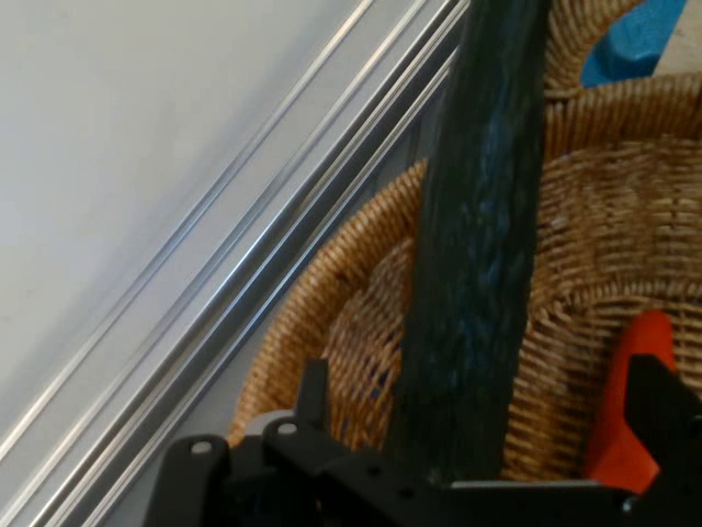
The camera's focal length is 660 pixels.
Estimate the camera's range to the surface at (98,428). (in cm) No need to be exact. Answer: 34cm
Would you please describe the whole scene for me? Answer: A long, dark green object that looks like a cucumber extends over a brown woven basket, with black gripper parts along the bottom of the view. A bright orange-red object is at the lower right, and something blue is visible at the top right. On the left there is a pale, plain surface bordered by shiny metallic strips running diagonally.
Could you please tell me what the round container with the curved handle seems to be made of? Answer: It seems to be made of woven wicker or a similar natural fibre.
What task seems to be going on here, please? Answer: The gripper seems to be putting a long dark green item, which looks like a cucumber, into a basket or taking it out.
